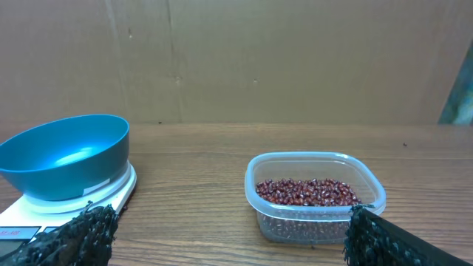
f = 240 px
Prompt: In the gripper frame, how far must I translate up or down so I'm aligned with the tub located at (314, 221)?
[A] 11.5 centimetres up [B] 11.5 centimetres down
Response: [B]

Prompt: depth from camera for the tub located at (314, 221)
[A] 24.7 centimetres [B] 41.1 centimetres
Response: [A]

Prompt: The gripper must shift which way to line up with the tub located at (314, 221), left or right?
[A] right [B] left
Response: [A]

